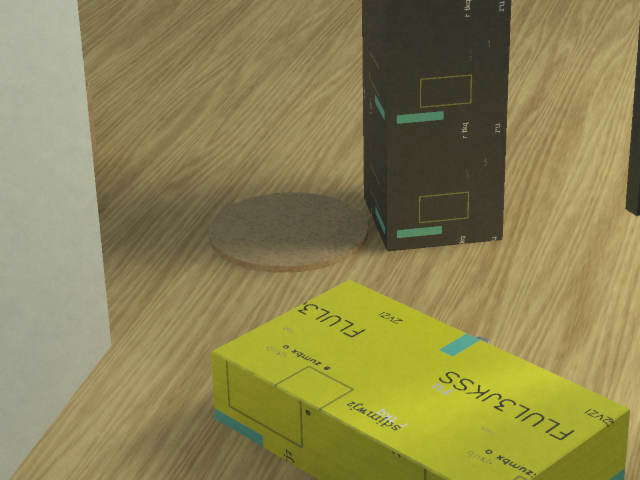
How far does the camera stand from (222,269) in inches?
34.22

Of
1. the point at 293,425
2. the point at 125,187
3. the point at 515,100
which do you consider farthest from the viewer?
the point at 515,100

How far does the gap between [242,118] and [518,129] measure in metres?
0.18

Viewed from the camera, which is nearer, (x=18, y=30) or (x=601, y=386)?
(x=18, y=30)

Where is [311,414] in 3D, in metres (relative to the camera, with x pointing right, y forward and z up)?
(-0.004, 0.682, -0.076)

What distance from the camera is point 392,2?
0.81m

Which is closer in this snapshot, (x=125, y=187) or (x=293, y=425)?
(x=293, y=425)

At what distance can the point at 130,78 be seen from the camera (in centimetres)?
112.1

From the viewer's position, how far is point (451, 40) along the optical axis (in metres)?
0.83

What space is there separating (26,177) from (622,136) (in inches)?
18.25

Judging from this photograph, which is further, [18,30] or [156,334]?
[156,334]

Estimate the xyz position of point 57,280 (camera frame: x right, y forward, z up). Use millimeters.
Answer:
(-122, 728, -19)

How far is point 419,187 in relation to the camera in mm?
867

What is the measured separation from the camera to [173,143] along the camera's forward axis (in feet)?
3.35

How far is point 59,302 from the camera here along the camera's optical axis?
73.3cm

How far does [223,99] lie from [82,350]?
355 mm

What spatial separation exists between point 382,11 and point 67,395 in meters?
0.26

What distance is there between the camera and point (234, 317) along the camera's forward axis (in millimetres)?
823

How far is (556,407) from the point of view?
0.67 metres

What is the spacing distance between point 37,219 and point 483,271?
0.886 ft

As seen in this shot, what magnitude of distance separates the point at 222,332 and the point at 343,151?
22.9 cm

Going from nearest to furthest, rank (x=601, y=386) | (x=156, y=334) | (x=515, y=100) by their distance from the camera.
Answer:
(x=601, y=386) → (x=156, y=334) → (x=515, y=100)

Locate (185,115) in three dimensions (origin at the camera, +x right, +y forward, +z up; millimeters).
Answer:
(-91, 1060, 84)
